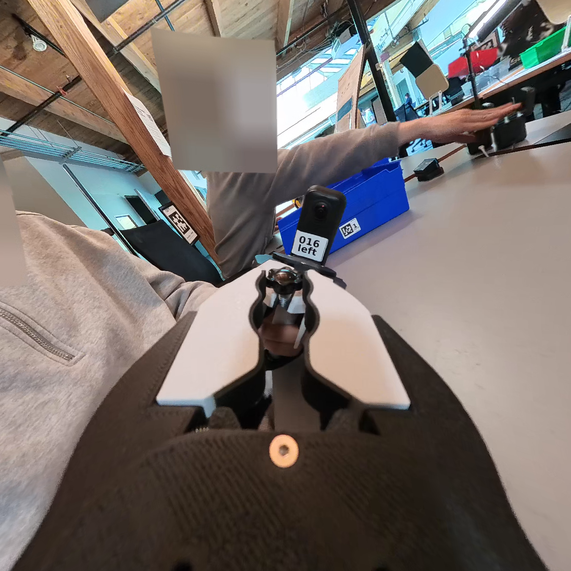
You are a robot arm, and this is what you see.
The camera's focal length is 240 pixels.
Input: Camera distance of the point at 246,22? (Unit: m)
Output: It's about 3.996 meters away.
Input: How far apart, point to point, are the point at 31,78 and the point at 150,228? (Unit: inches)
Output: Roughly 144.7 inches.
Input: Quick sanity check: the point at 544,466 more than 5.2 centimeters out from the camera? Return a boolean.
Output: True
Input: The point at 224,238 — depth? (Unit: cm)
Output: Depth: 87.1 centimeters.
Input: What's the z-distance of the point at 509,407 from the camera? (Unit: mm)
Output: Roughly 147 millimeters.
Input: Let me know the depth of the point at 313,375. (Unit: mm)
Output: 72 millimeters, roughly.
